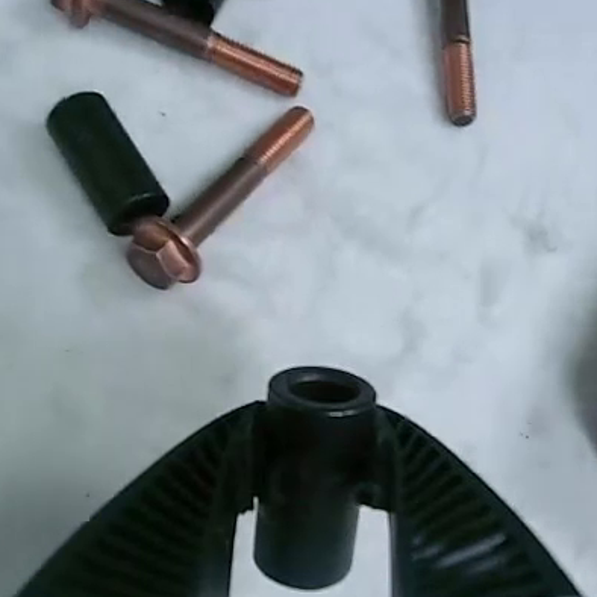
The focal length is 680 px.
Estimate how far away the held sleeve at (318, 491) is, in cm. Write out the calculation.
Real size: about 4.1 cm
Endpoints: (310, 590), (329, 368)
Apparent size = sqrt((329 - 310)^2 + (590 - 368)^2) = 223 px
Distance = focal length * real size / apparent size = 680 * 4.1 / 223 = 12.5 cm
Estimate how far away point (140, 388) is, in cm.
16.6
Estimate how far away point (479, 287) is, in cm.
20.7
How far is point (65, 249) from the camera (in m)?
0.175
